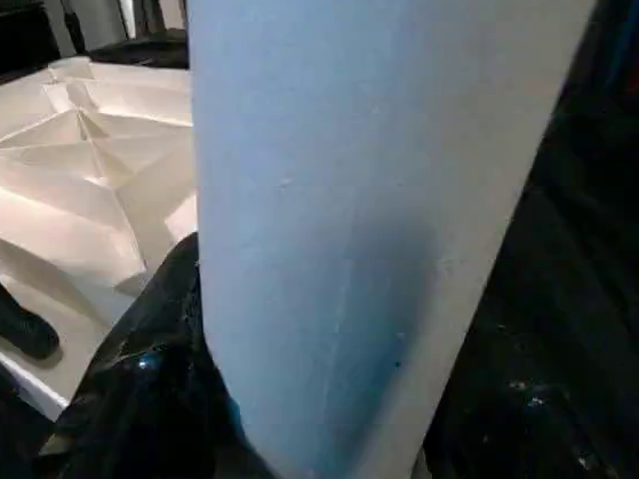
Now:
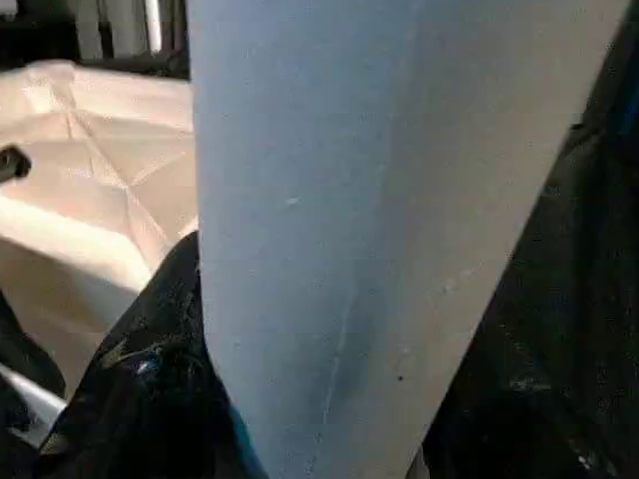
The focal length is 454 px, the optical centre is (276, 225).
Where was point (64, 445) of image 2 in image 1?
on the gripper
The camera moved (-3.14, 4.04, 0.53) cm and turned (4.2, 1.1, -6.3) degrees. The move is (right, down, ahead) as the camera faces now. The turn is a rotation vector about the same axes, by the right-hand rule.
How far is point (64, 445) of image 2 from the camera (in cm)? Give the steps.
In image 1: it moves with the camera, so can't triangulate
Estimated depth ~ 5.3 cm
